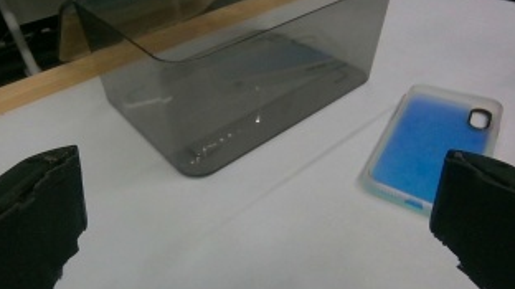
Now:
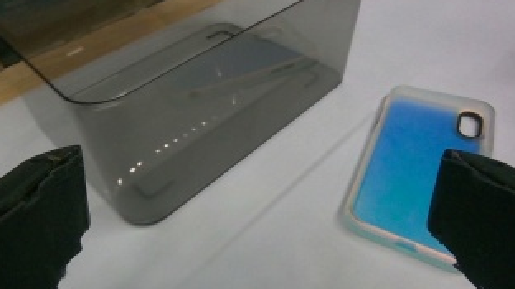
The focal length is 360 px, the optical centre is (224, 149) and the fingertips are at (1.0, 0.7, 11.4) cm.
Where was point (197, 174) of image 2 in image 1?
[238, 145]
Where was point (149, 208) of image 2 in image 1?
[199, 164]
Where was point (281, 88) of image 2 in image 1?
[314, 82]
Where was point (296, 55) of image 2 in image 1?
[328, 57]
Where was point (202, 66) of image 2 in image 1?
[247, 60]
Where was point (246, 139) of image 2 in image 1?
[281, 123]
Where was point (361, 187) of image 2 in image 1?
[379, 160]
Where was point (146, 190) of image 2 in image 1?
[196, 151]
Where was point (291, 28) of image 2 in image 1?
[324, 35]
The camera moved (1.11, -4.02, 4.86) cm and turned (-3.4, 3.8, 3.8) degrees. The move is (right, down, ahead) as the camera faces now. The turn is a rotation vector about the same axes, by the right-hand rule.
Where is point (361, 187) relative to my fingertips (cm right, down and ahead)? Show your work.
In image 1: (379, 160)
Lens distortion: small
Corrected for the turn = (379, 160) rotated by (3.4, -3.8, -3.8) degrees = (351, 129)
Shift in y = 129 − 187 = -58 px
Pixels from centre = 129 − 149 = -20 px
Depth = (focal length × move down − pixels from centre × move ahead) / shift = (360 × (-4.02) − (-20) × 4.86) / (-58) = (-1447.2 − (-97.2)) / (-58) = -1350 / (-58) = 23.3 cm
Right of the camera = (x − centre x) × depth / focal length = (361 − 224) × 23.3 / 360 = 8.9 cm
Down from the camera = (y − centre y) × depth / focal length = (187 − 149) × 23.3 / 360 = 2.5 cm
From the fingertips = (right, down, depth) − fingertips = (8.9, 2.5, 23.3) − (1.0, 0.7, 11.4) = (7.9, 1.8, 11.9) cm
If I closed now, would that point be between the fingertips? no
